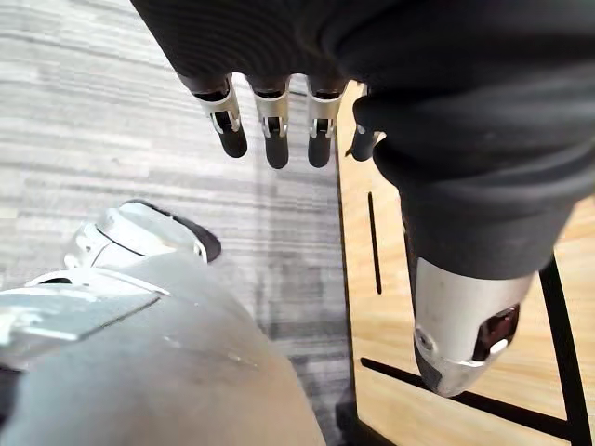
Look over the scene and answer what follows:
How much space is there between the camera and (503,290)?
0.212ft

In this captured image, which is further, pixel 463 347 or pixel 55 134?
pixel 55 134

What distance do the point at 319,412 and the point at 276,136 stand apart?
1.787 ft

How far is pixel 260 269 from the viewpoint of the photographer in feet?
1.981

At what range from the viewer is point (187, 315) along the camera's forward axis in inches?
6.31

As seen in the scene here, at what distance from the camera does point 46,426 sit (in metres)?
0.101

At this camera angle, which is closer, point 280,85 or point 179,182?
point 280,85

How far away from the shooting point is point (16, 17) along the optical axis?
58.4 cm

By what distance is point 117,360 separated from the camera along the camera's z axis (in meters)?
0.101

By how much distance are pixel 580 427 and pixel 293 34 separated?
13.05 inches

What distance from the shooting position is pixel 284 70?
0.082 metres

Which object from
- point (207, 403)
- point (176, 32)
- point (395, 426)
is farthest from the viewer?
point (395, 426)

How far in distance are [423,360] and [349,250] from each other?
1.877ft

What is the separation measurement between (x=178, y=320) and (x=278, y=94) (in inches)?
5.04

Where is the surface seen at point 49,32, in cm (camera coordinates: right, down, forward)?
(-55.8, -43.1, 60.0)

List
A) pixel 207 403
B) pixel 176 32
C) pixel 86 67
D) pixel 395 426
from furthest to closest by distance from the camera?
pixel 86 67, pixel 395 426, pixel 207 403, pixel 176 32

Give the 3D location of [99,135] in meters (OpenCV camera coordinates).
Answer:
(-0.419, -0.195, 0.572)

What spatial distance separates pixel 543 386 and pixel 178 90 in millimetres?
798

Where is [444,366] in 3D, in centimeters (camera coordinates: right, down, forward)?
(4.3, 4.2, 8.6)

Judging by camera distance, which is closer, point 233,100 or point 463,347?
point 463,347

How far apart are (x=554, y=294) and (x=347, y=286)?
435mm

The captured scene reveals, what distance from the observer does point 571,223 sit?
0.751ft

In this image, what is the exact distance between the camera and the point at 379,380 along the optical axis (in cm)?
50.6
